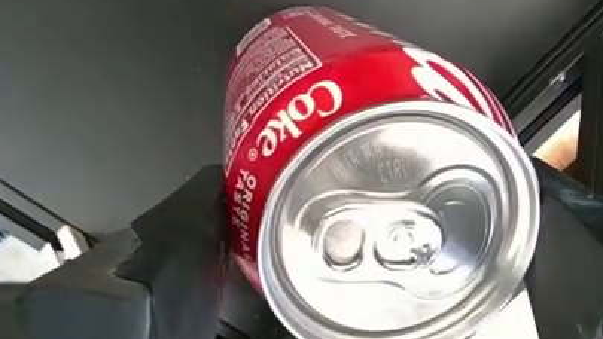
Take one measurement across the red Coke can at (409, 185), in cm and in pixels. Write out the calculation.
True size ≈ 5.5 cm
Edge pixels: (225, 185), (538, 185)
Apparent size = 538 − 225 = 313 px
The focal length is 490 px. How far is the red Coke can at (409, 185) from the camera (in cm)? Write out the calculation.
Depth = focal length × true size / apparent size = 490 × 5.5 / 313 = 8.6 cm
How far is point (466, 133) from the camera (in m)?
0.079
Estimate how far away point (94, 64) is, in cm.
19.3
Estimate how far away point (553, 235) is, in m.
0.078
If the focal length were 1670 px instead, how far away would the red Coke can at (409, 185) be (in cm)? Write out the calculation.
Depth = focal length × true size / apparent size = 1670 × 5.5 / 313 = 29.3 cm
